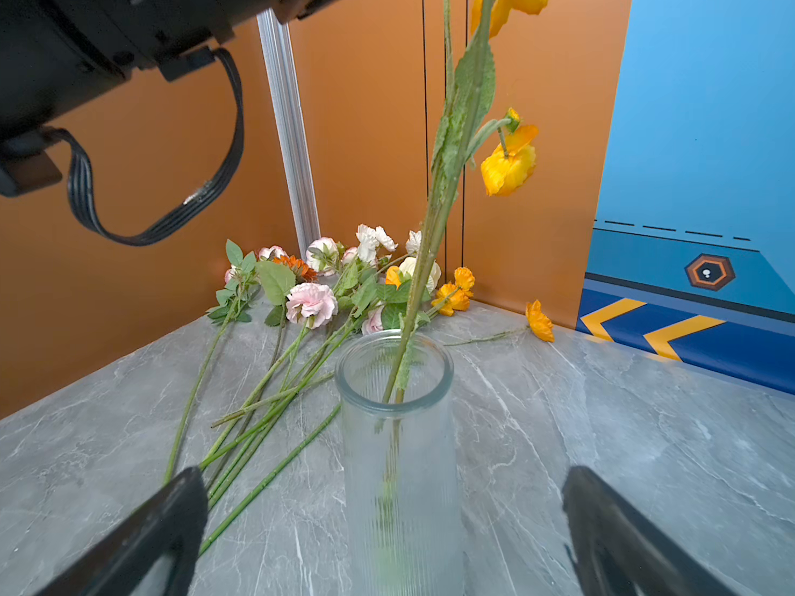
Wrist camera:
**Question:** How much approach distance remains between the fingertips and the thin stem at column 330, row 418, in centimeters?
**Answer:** 25.6 centimeters

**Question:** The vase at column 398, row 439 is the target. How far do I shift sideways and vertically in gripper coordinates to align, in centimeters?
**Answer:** 0.9 centimeters right, then 6.8 centimeters down

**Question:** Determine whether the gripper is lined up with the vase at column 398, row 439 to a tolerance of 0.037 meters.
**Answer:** nope

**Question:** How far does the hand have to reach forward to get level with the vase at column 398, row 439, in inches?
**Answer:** 2.8 inches

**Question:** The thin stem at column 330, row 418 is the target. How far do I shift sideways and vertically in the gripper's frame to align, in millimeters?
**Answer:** 61 millimeters left, then 251 millimeters down

